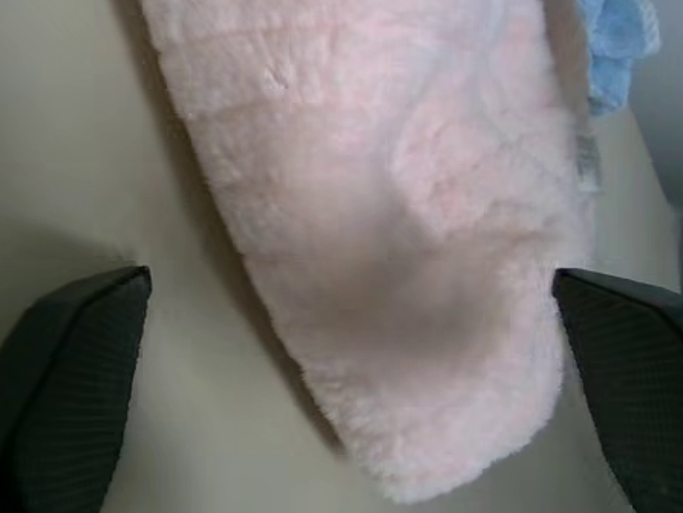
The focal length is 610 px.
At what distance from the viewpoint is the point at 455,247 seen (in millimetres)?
126

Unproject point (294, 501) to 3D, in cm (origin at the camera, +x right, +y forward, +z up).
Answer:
(-0.9, 11.7, -4.7)

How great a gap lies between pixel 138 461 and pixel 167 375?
0.047ft

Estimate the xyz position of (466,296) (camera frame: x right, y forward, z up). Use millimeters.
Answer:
(24, 122, -8)

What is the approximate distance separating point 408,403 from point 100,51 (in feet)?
0.28

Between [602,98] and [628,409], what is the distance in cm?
33.9

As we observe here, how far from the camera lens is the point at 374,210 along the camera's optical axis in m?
0.11

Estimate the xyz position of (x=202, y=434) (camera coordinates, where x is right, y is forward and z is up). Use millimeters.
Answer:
(-24, 103, -31)

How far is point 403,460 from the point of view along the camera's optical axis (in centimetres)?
11.8

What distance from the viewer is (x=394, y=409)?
11.6 cm

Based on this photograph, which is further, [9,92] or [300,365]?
[300,365]

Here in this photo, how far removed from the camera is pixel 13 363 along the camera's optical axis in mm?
64

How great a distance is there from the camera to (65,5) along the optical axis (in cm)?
9.4

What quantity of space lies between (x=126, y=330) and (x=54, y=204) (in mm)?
22

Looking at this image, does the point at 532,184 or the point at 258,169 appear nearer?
the point at 258,169

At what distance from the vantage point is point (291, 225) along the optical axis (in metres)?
0.10

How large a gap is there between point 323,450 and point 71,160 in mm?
73

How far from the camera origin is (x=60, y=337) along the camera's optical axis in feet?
0.22

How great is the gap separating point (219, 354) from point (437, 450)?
4.6 cm

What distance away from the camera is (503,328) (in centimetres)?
12.3

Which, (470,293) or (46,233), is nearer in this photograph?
(46,233)
